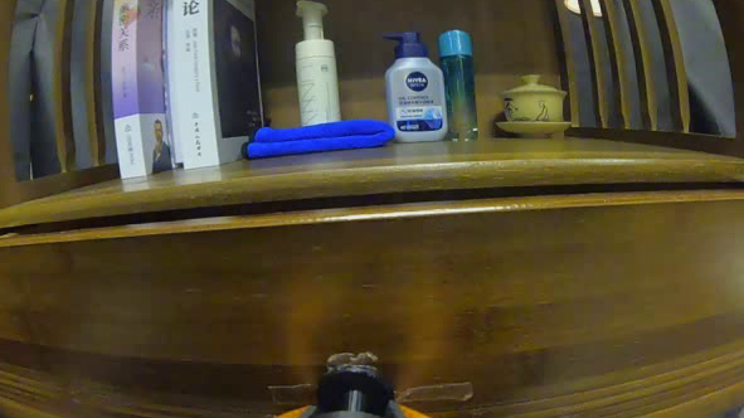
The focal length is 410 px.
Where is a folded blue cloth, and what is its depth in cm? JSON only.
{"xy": [319, 139], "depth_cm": 35.6}
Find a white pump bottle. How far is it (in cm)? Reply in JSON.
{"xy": [316, 66], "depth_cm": 38.9}
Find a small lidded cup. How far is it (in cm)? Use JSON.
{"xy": [534, 105], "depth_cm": 39.3}
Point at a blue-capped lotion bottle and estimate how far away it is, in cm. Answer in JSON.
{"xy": [416, 92], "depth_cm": 38.9}
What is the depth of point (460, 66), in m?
0.388
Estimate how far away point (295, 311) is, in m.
0.133
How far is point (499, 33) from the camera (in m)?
0.450
